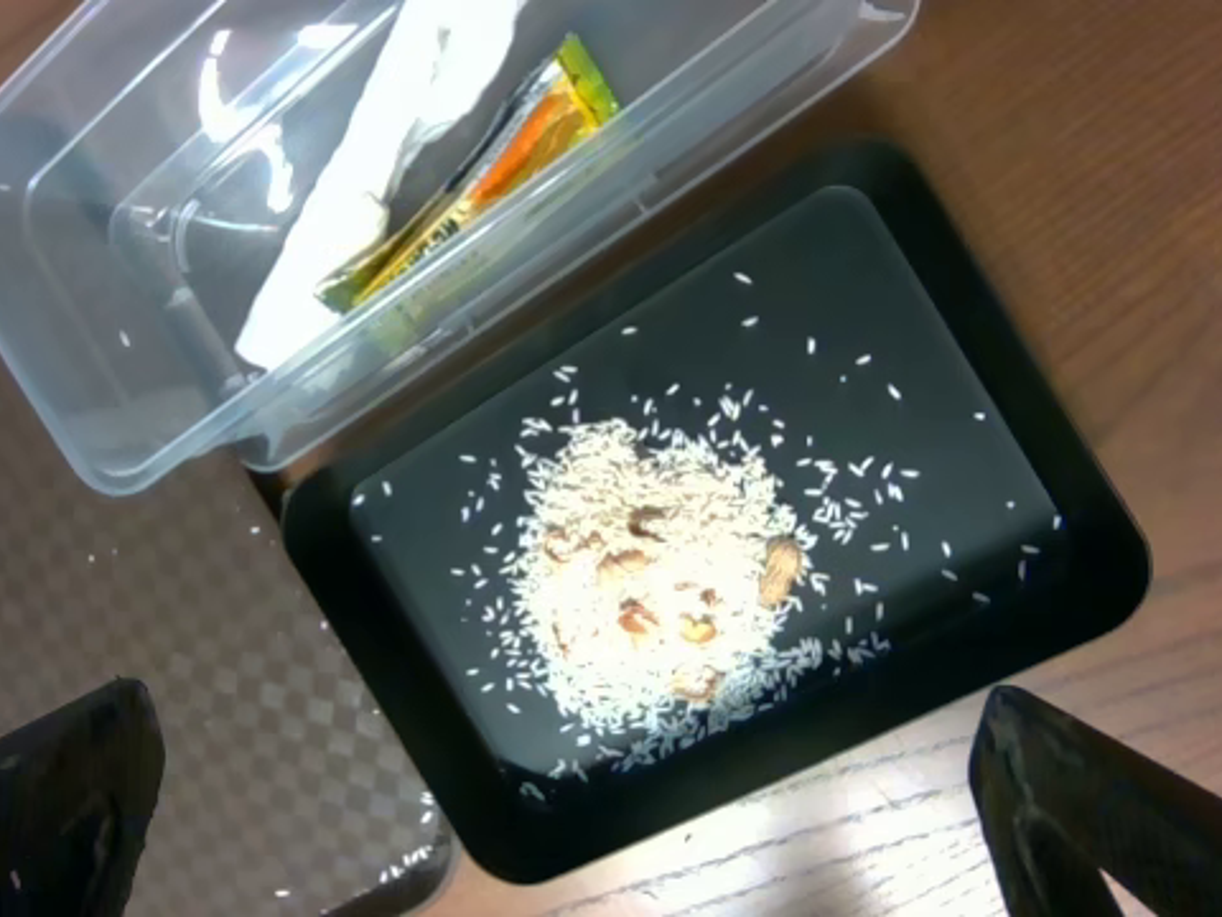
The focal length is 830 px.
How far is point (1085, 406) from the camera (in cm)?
29.1
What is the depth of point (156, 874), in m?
0.42
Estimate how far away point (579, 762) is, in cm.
35.6
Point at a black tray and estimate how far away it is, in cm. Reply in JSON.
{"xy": [836, 258], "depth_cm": 30.5}
